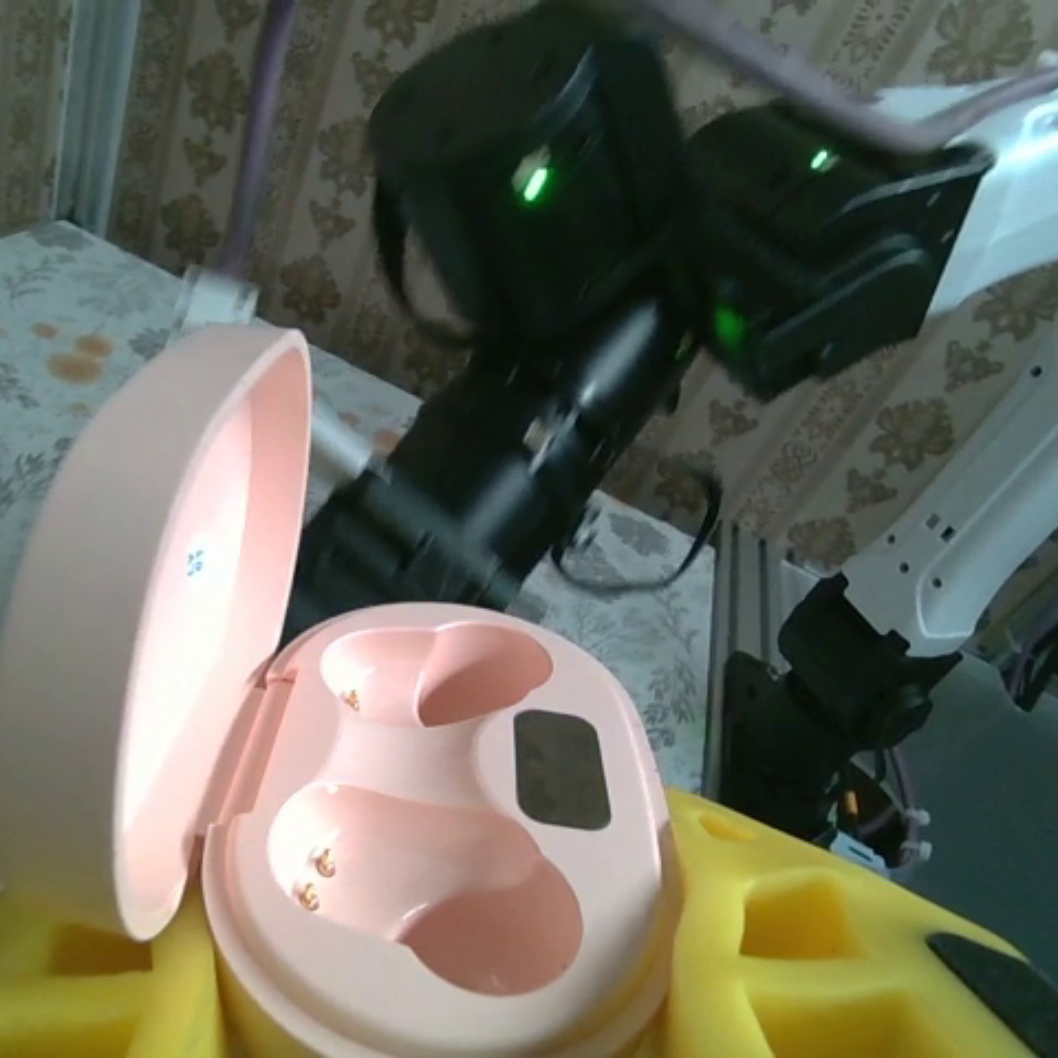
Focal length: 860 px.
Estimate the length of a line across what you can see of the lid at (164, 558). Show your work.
Actual size ≈ 4.6 cm
Opposite edges: (49, 904), (241, 327)
Size in the image = √((241 - 49)² + (904 - 327)²) = 608 px
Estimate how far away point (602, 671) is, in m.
0.10
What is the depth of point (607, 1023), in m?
0.06
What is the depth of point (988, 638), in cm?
81.9
